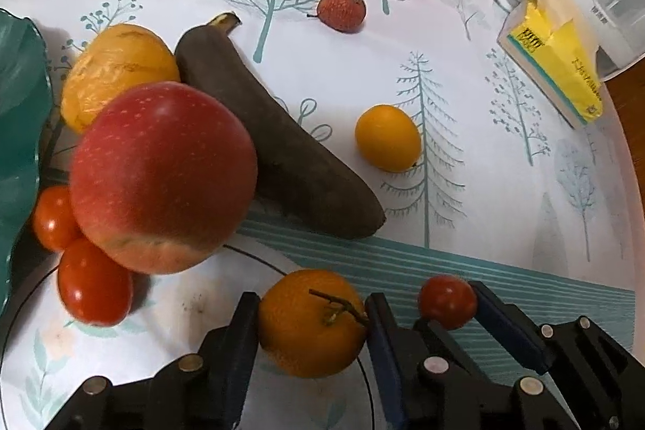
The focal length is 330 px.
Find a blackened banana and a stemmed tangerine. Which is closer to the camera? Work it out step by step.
Blackened banana: at (278, 140), depth ≈ 12.9 cm
Stemmed tangerine: at (312, 324), depth ≈ 9.9 cm
Compare the depths: 9.9 < 12.9
Closer to the camera: stemmed tangerine
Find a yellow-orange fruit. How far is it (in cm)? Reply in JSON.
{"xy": [117, 71], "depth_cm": 9.9}
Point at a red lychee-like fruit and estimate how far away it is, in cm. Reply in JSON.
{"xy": [341, 8], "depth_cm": 17.6}
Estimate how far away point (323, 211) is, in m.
0.135
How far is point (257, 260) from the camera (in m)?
0.145
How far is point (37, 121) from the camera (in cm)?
10.6
